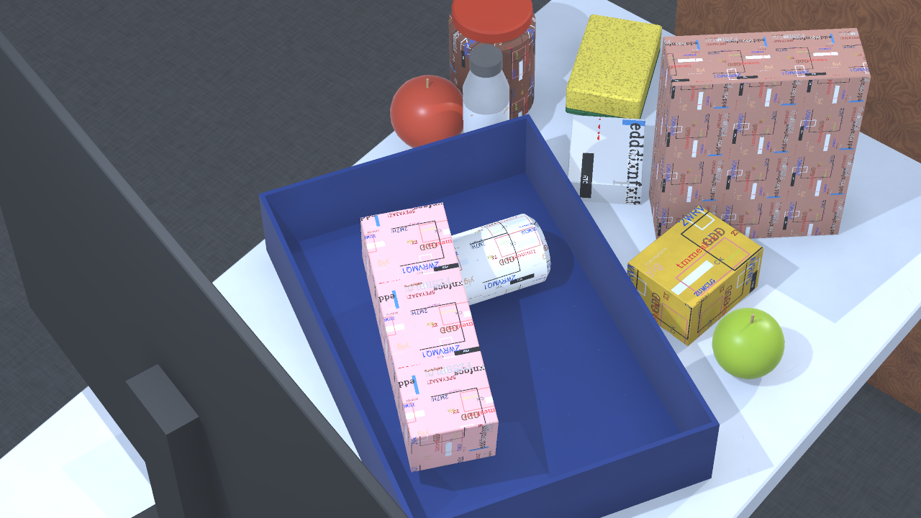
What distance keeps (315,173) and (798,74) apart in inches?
47.32

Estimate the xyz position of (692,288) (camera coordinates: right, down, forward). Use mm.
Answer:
(199, 26, 1600)

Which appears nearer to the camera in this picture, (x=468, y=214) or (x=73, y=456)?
(x=73, y=456)

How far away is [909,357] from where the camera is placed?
231.7 centimetres

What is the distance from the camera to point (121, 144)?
2703 mm

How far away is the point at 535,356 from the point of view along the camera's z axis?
5.308ft

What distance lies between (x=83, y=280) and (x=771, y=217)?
2.134ft

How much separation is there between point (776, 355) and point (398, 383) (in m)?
0.328

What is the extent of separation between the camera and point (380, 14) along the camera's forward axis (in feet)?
9.459

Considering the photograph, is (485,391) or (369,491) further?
(485,391)

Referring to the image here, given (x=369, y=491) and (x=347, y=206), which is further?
(x=347, y=206)

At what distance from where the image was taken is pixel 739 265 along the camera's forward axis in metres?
1.617

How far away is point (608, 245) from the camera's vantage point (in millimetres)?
1605

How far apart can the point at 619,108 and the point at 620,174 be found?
0.310 feet

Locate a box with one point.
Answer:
(696, 273)

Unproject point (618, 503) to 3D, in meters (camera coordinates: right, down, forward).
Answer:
(0.127, 0.198, 1.507)

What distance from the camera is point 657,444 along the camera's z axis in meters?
1.467

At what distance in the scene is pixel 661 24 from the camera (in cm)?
285.9
